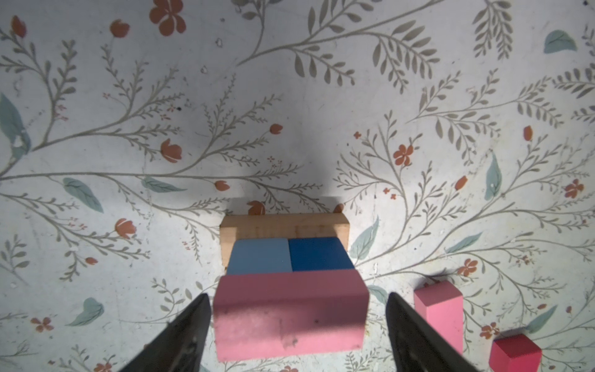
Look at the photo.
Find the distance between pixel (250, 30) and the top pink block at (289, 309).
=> Approximately 12.0cm
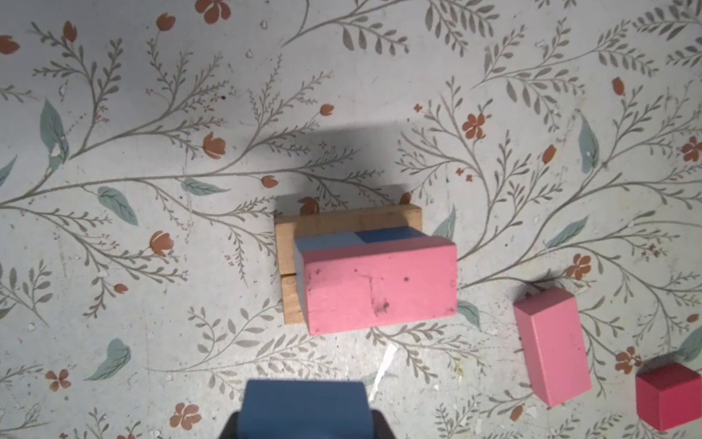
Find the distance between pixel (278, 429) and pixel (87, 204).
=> Approximately 14.9cm
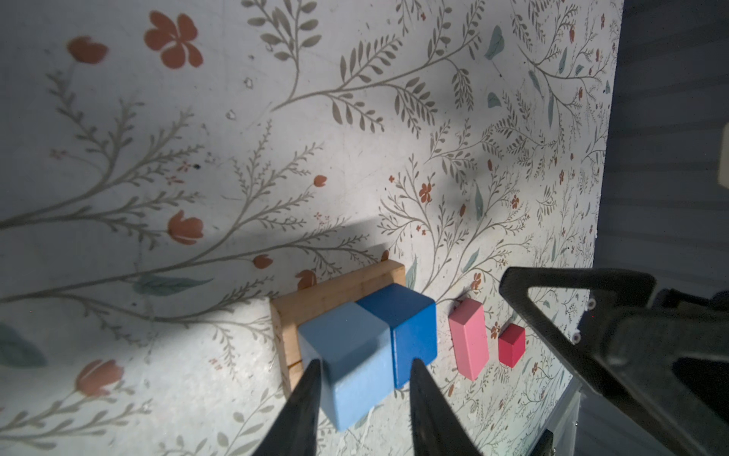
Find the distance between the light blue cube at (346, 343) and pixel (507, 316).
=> Approximately 25.2cm
